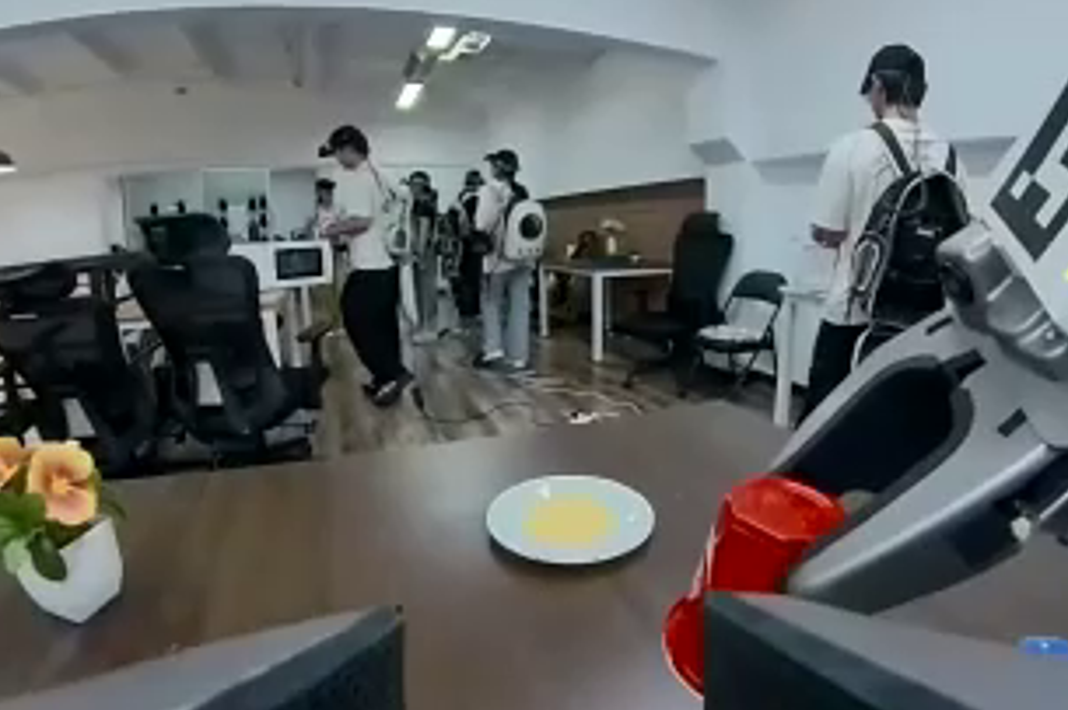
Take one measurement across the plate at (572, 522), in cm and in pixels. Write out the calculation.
Real size ≈ 15.2 cm
Edge pixels: (488, 521), (653, 521)
Size in pixels = 653 - 488 = 165 px
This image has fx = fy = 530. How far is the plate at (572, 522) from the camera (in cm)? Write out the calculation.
Distance = focal length * real size / size in pixels = 530 * 15.2 / 165 = 48.8 cm
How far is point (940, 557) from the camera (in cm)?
12.8
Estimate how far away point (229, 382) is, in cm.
166.3
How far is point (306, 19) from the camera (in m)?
2.269
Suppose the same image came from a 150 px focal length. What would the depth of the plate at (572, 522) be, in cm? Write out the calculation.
Distance = focal length * real size / size in pixels = 150 * 15.2 / 165 = 13.8 cm
